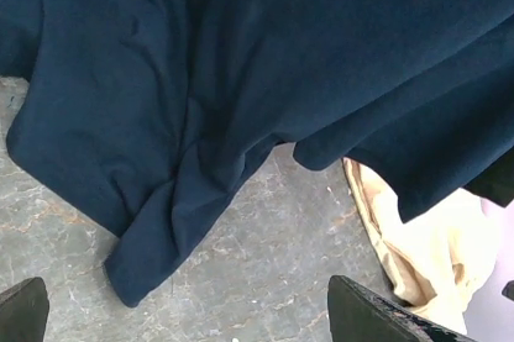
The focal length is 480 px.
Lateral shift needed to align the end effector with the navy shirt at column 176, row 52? 0.5 inches to the left to line up with the navy shirt at column 176, row 52.
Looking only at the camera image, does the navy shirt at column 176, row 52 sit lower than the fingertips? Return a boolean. False.
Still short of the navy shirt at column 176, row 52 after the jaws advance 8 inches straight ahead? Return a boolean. True
